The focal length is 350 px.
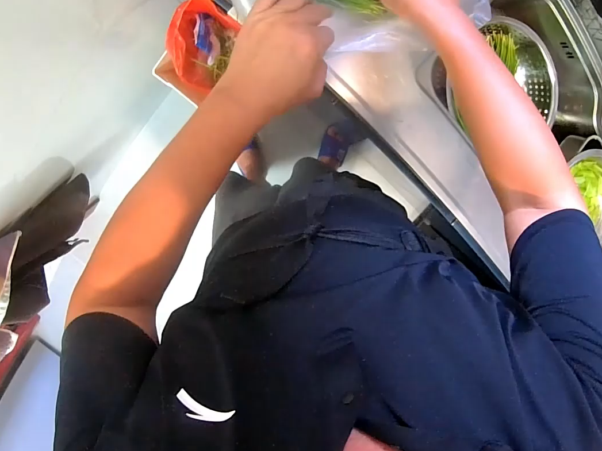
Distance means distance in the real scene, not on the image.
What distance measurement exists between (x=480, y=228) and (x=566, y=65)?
48.7 centimetres

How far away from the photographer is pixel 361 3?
1.340 ft

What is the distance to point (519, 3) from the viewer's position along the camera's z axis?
0.551 metres

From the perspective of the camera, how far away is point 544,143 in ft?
0.886

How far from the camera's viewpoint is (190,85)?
0.593 meters

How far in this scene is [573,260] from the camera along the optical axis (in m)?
0.231

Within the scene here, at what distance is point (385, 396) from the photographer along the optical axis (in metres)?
0.183

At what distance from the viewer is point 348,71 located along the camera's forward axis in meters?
0.501

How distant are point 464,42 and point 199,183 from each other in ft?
0.978

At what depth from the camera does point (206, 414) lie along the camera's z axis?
0.600 feet

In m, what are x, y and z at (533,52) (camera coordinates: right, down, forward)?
(0.541, -0.408, 0.623)

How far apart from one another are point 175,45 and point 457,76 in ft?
1.513

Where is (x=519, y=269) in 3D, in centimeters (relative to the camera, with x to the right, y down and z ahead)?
(18.6, 3.9, 25.9)

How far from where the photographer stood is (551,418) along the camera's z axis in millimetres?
140

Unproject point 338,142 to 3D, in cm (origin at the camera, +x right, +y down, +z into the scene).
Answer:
(13.6, -30.7, 127.2)

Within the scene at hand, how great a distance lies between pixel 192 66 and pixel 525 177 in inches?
22.95
